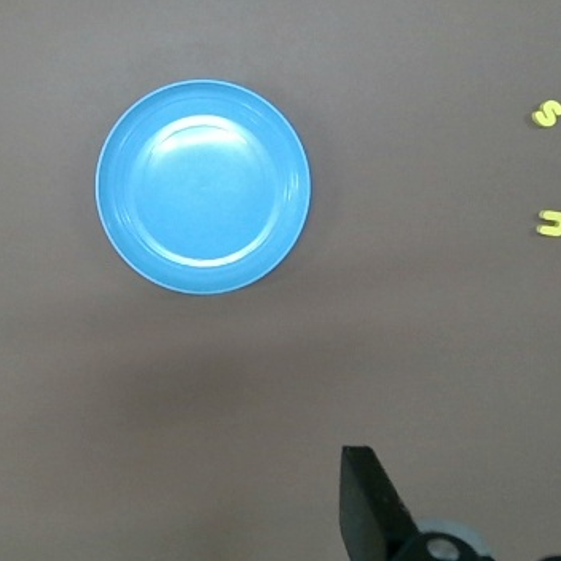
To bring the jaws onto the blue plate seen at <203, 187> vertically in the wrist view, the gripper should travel 6 cm up.
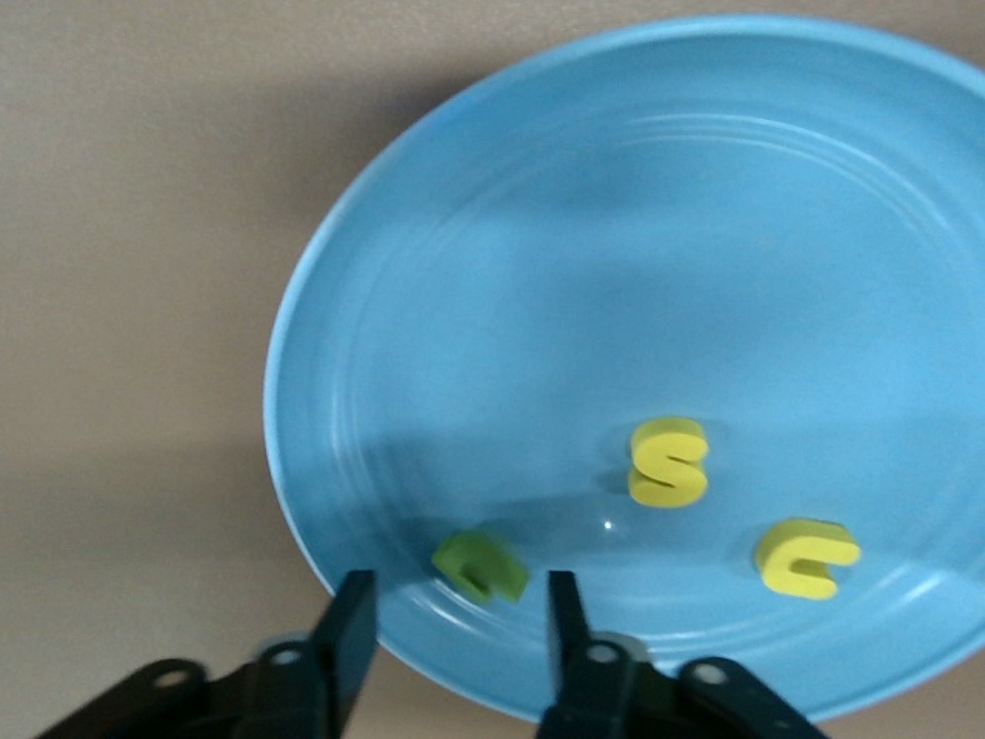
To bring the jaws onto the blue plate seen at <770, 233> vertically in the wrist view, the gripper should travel 10 cm up.
